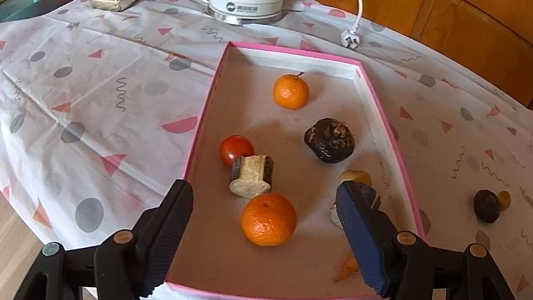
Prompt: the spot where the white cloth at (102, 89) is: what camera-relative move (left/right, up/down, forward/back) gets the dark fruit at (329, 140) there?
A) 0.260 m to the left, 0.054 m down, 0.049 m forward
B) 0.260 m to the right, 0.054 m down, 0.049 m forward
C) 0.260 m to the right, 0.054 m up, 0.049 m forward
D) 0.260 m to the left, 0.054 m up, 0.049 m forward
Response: D)

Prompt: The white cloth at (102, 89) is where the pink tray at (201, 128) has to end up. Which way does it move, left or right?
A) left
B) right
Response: A)

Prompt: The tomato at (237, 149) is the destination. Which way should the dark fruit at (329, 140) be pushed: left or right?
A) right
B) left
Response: B)

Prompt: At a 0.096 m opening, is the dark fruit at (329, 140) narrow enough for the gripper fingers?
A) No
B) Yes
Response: B)

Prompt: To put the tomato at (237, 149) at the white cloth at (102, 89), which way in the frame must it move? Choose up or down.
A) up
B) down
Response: A)

